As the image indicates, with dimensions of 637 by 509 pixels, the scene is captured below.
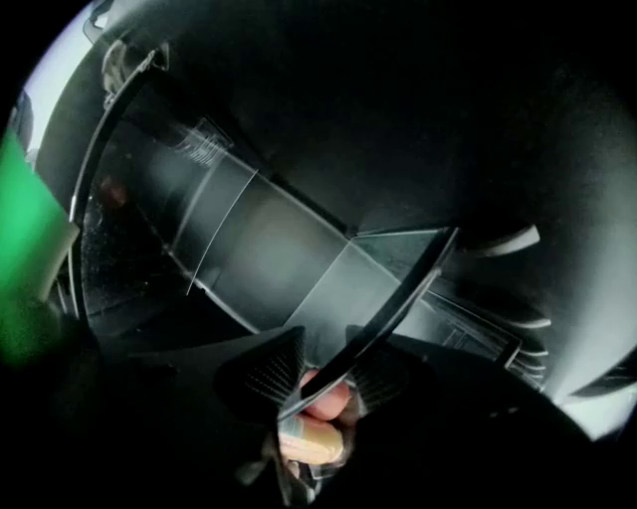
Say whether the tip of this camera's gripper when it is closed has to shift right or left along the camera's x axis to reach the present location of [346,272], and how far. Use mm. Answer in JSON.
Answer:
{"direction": "right", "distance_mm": 48}

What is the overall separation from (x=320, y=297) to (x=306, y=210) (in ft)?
0.534

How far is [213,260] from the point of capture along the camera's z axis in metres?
0.269

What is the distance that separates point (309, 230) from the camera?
0.865 feet

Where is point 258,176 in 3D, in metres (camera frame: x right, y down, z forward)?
(-0.123, -0.145, 0.251)

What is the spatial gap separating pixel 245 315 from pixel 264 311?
4.6 cm

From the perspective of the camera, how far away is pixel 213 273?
272 mm

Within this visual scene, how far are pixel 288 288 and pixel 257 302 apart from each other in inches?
2.87

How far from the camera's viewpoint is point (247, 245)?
0.266 m

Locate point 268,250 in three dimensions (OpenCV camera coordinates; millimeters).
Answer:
(-103, -7, 268)

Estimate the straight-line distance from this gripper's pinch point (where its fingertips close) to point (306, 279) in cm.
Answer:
17.0

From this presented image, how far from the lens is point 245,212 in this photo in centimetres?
25.9

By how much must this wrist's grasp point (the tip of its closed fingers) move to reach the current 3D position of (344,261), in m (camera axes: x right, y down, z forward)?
(0.044, -0.038, 0.160)

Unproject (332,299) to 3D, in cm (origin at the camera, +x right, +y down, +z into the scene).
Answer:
(1.7, 8.6, 27.4)

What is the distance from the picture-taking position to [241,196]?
25.6cm

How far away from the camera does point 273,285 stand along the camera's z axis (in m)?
0.275

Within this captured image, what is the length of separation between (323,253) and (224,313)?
9.56 inches

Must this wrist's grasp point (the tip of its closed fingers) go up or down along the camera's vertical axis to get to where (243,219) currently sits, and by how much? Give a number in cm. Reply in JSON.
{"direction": "up", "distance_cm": 11.8}

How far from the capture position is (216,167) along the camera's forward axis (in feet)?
0.807

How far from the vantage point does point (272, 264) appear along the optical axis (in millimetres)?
271

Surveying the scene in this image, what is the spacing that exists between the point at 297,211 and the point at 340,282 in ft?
0.498

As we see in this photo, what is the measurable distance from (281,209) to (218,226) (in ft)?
0.444
